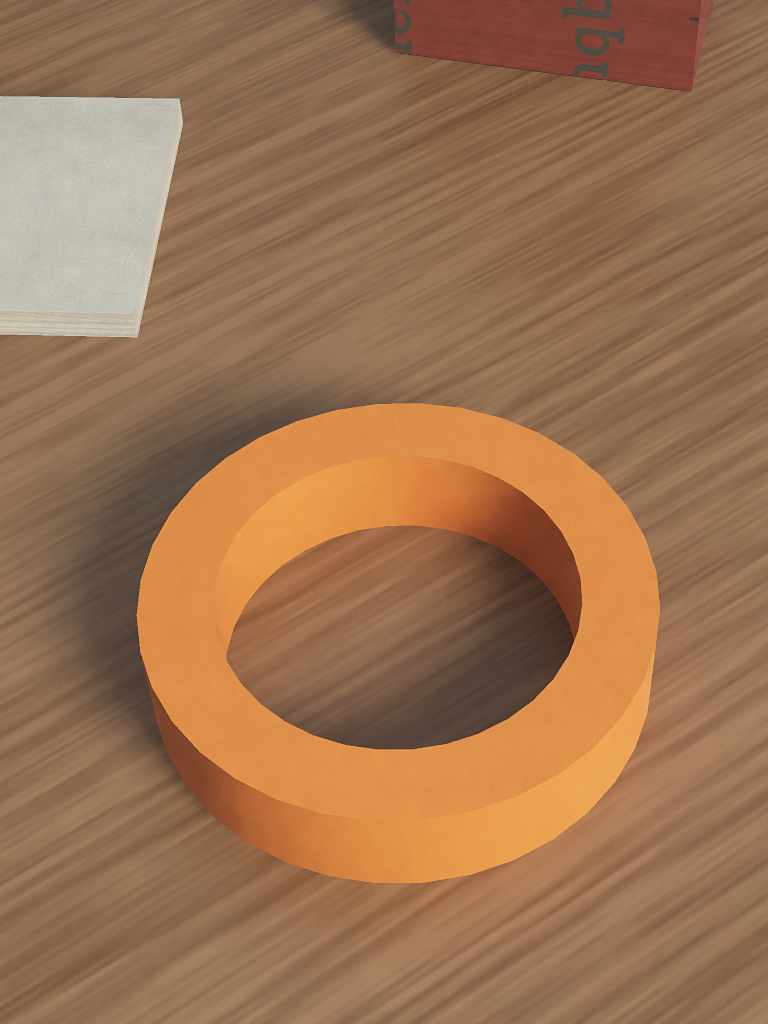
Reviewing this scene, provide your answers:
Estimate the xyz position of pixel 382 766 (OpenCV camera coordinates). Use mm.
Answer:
(0, 49, 364)

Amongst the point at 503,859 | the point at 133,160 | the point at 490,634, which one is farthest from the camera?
the point at 133,160

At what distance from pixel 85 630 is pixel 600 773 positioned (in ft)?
0.390

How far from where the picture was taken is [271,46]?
0.551 meters

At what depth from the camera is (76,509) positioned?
1.445ft

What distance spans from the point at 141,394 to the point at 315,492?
68 millimetres

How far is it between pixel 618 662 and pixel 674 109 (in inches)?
8.16

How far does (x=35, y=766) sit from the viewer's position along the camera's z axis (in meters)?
0.396

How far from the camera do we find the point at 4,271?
1.578 feet

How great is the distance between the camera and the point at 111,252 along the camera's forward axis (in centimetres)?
48.4

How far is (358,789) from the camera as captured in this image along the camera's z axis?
1.186 ft

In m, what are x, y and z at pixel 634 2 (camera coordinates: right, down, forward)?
(0.068, -0.138, 0.512)

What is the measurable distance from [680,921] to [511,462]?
0.105 m

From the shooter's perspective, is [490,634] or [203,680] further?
[490,634]

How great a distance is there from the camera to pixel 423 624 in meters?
0.416

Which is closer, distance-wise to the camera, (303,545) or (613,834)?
(613,834)

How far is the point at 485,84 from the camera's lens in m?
0.536

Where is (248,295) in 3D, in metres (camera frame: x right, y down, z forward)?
(-0.035, -0.055, 0.484)

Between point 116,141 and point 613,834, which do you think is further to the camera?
point 116,141

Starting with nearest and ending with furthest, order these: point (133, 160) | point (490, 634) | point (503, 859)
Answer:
point (503, 859), point (490, 634), point (133, 160)

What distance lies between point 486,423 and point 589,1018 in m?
0.133

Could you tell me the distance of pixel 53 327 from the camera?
47.5 cm

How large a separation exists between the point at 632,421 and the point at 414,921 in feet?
0.462
